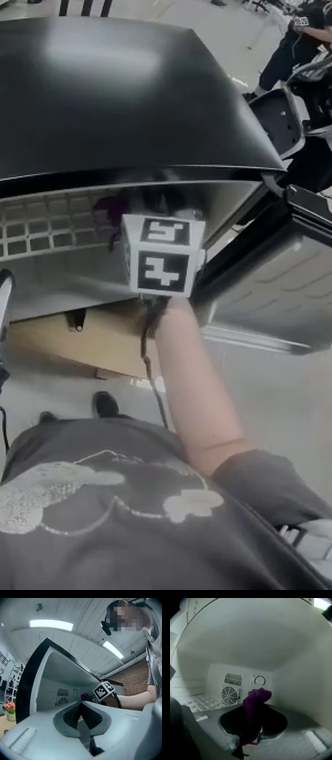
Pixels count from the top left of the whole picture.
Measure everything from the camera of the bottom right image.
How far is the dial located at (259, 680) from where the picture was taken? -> roughly 19.0 centimeters
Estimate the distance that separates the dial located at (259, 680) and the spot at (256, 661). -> roughly 8.2 centimeters
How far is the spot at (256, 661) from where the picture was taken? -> roughly 13.8 centimeters
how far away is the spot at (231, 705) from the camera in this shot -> roughly 19.4 centimeters
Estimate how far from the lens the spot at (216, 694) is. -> roughly 21.9 centimeters
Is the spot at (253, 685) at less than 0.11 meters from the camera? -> no
